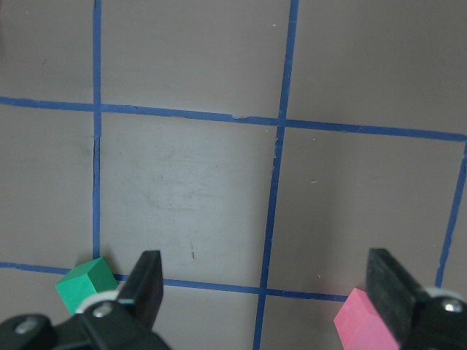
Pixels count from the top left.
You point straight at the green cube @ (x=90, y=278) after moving two hundred three millimetres left and one hundred forty-five millimetres down.
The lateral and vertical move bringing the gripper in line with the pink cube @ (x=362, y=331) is one hundred thirty millimetres right and one hundred ninety-six millimetres down.
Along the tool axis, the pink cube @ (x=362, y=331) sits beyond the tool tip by two hundred thirteen millimetres.
